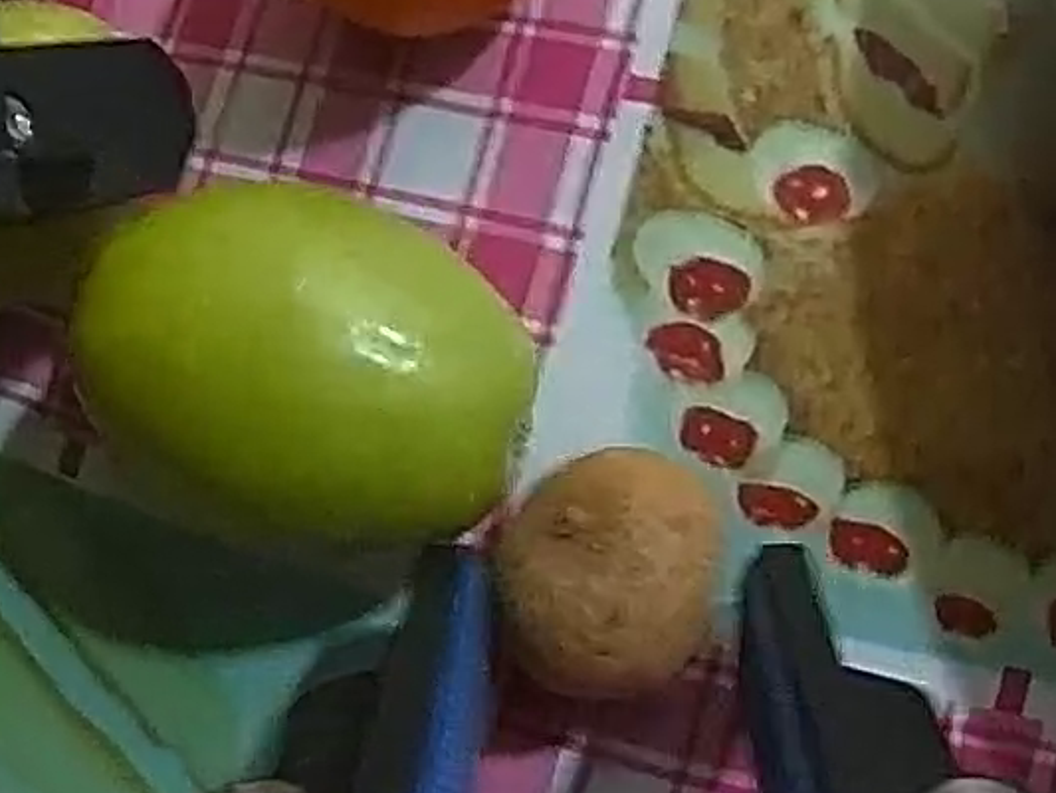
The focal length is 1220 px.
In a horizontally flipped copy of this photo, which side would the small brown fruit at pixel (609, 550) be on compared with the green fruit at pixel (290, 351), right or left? left
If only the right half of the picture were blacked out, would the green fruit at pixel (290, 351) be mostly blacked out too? no
